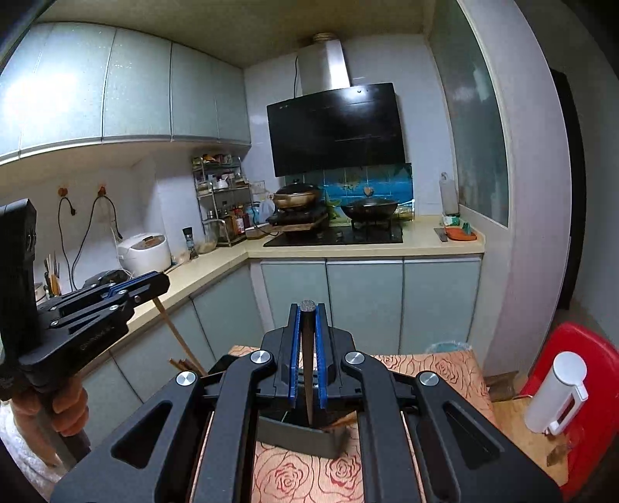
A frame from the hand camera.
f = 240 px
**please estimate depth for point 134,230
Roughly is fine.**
118cm

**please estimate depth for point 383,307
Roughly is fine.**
110cm

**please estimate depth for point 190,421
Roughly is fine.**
5cm

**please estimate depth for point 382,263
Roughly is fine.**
104cm

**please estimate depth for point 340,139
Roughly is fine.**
133cm

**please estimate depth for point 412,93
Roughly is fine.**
116cm

